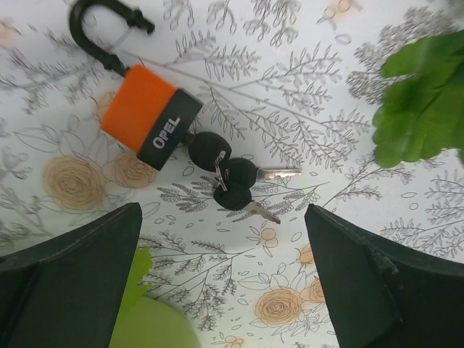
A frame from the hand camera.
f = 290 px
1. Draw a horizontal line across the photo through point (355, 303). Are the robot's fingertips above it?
yes
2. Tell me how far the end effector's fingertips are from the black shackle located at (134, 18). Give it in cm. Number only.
11.3
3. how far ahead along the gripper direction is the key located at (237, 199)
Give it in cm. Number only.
2.5
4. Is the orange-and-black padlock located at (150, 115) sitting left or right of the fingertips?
left
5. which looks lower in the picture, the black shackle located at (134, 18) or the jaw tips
the jaw tips
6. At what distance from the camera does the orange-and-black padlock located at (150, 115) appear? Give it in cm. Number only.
15.2
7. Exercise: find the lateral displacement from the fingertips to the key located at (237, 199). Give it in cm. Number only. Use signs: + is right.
0.8
